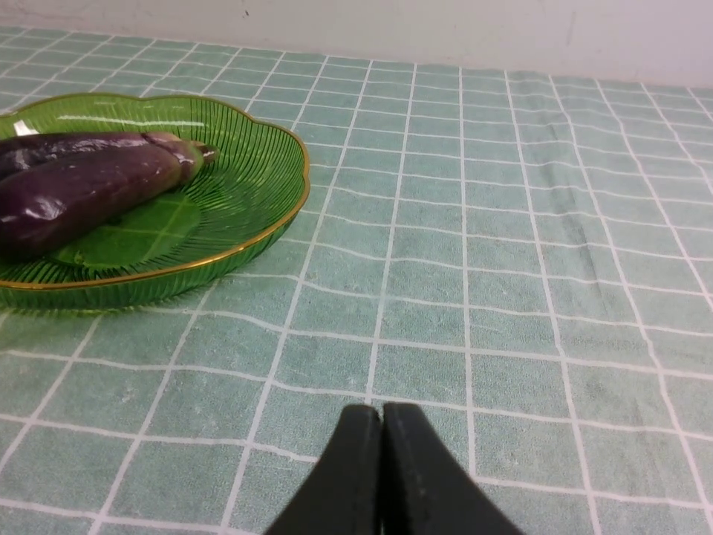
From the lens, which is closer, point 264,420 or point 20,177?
point 264,420

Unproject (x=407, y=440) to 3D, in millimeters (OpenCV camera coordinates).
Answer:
(7, 25, 99)

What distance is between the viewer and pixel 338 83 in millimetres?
677

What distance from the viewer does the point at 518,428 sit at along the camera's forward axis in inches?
12.08

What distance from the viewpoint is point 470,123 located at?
0.608 metres

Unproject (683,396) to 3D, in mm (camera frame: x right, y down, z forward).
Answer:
(160, 63, 330)

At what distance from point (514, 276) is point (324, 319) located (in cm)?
12.5

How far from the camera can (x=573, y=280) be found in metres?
0.408

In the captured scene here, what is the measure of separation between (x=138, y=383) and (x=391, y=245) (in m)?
0.183

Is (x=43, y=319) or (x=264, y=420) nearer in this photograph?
(x=264, y=420)

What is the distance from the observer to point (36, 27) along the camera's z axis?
2.530 feet

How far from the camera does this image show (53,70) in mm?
661

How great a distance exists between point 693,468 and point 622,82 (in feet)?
1.743

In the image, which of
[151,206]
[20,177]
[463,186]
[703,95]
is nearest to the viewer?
[20,177]

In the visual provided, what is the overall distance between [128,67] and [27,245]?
36.6cm

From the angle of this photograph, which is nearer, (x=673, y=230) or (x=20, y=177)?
(x=20, y=177)

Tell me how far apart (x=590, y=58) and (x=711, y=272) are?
376mm

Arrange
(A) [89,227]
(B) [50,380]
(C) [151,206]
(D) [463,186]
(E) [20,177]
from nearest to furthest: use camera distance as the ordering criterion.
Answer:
(B) [50,380]
(E) [20,177]
(A) [89,227]
(C) [151,206]
(D) [463,186]

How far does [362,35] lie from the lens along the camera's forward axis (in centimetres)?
74.0

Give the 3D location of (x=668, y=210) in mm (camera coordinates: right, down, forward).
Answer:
(225, -41, 488)

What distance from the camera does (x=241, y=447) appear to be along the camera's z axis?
28.8 cm

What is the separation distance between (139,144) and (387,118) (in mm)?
236

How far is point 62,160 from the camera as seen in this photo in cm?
40.5
